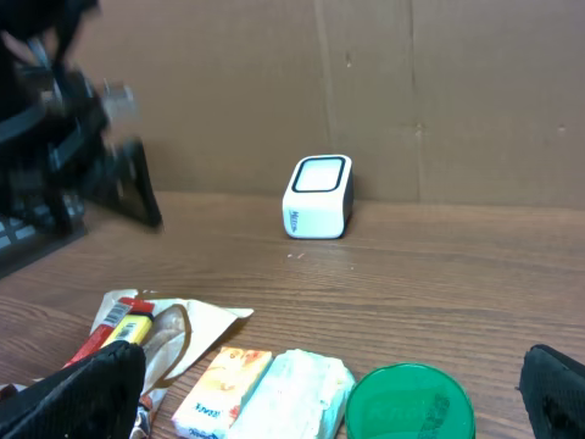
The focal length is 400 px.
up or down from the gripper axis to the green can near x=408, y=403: down
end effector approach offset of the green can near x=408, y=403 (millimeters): 75
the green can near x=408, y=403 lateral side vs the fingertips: right
